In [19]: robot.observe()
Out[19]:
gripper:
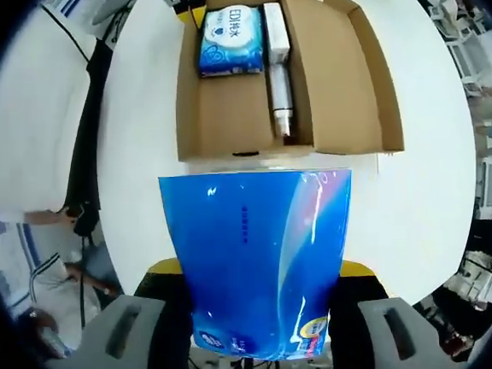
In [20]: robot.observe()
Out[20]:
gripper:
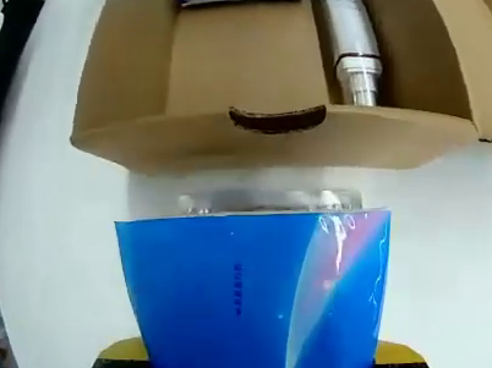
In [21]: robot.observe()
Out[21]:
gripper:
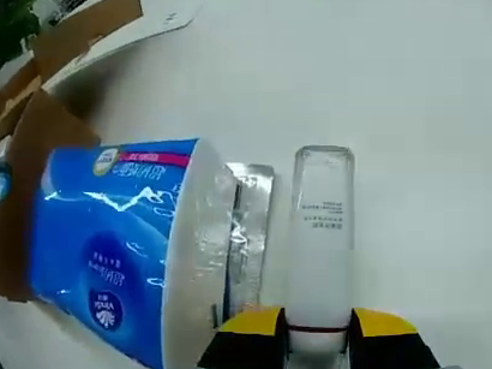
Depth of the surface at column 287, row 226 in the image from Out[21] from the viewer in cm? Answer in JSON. {"result_cm": 13.7}
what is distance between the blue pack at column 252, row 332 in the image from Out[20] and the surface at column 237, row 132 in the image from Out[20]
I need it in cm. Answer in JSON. {"result_cm": 6.3}
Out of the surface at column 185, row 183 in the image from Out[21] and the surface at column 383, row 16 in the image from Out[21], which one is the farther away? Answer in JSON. {"result": "surface at column 383, row 16 in the image from Out[21]"}
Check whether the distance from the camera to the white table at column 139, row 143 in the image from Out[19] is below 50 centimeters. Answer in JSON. {"result": true}
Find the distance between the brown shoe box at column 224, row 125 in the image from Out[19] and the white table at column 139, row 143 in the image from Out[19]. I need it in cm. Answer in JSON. {"result_cm": 16.6}
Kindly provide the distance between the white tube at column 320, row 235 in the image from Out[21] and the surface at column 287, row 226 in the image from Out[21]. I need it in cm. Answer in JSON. {"result_cm": 4.4}
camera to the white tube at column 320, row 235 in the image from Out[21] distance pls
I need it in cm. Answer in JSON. {"result_cm": 9.4}
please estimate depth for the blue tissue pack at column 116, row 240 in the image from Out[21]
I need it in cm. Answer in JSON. {"result_cm": 8.7}
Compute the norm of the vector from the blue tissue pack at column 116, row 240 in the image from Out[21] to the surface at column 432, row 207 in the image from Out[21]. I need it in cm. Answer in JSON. {"result_cm": 16.0}
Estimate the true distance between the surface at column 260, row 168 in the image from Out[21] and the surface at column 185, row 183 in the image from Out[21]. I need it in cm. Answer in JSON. {"result_cm": 6.4}
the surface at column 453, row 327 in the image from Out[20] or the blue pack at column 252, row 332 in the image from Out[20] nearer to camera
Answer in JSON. {"result": "blue pack at column 252, row 332 in the image from Out[20]"}
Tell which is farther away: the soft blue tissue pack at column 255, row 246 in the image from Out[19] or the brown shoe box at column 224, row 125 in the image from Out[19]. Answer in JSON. {"result": "brown shoe box"}
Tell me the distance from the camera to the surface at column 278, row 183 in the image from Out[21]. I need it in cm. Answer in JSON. {"result_cm": 14.7}
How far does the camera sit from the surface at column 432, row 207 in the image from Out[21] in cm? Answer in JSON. {"result_cm": 11.6}
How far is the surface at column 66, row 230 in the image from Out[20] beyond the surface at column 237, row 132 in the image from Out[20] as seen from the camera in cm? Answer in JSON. {"result_cm": 9.0}
